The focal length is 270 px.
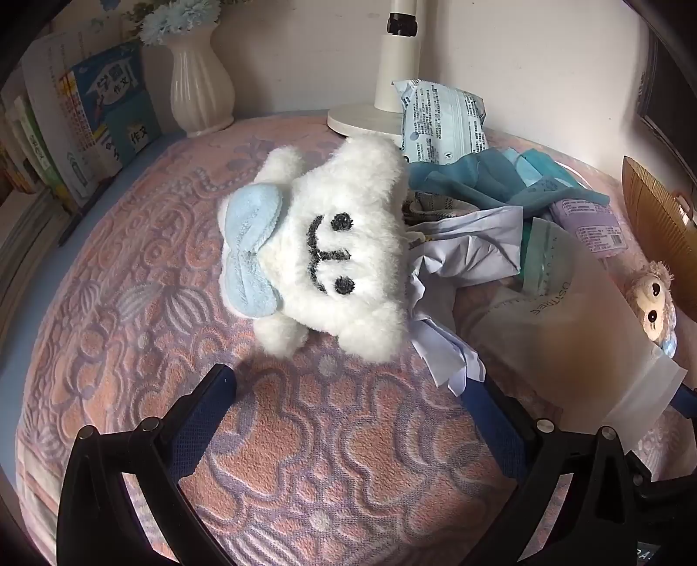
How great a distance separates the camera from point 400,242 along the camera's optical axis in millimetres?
78

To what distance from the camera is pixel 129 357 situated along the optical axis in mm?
104

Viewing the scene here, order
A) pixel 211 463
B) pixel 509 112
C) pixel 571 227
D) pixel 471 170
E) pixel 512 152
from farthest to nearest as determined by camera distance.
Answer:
pixel 509 112 > pixel 512 152 > pixel 471 170 > pixel 571 227 > pixel 211 463

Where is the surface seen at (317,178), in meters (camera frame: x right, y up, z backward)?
(-0.009, 0.035, -0.078)

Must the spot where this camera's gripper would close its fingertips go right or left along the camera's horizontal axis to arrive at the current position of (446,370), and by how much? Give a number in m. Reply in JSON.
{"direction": "right", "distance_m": 0.032}

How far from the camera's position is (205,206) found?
16.8cm

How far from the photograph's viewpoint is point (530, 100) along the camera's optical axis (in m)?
0.25

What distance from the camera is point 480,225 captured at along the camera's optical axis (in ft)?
0.31

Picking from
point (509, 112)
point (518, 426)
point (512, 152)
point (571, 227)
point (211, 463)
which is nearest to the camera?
point (518, 426)

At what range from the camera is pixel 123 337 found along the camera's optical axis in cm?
11.0

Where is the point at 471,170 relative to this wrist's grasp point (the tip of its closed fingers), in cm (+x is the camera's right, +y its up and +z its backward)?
(8.5, 11.6, -2.2)

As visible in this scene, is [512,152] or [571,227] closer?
[571,227]

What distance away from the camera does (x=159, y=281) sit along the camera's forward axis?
0.13 meters

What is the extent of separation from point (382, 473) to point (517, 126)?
0.47m

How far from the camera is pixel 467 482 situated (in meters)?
0.08

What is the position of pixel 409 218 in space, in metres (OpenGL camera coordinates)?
(0.029, 0.033, -0.115)

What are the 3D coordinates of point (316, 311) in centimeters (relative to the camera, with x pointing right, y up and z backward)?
(-0.9, -0.7, -8.6)

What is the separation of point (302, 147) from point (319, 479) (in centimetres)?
24.1

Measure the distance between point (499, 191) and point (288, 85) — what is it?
32.3 cm

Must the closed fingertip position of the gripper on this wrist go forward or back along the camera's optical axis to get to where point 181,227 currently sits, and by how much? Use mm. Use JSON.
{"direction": "forward", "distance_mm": 26}

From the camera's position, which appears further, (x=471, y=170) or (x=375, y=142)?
(x=471, y=170)

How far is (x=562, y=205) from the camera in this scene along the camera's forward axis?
0.12 meters

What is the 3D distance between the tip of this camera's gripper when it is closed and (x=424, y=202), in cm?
9.5

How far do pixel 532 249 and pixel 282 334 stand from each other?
12.0cm

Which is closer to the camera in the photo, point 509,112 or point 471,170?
point 471,170

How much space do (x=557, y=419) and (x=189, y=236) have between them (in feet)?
0.78

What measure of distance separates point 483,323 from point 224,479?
0.14 meters
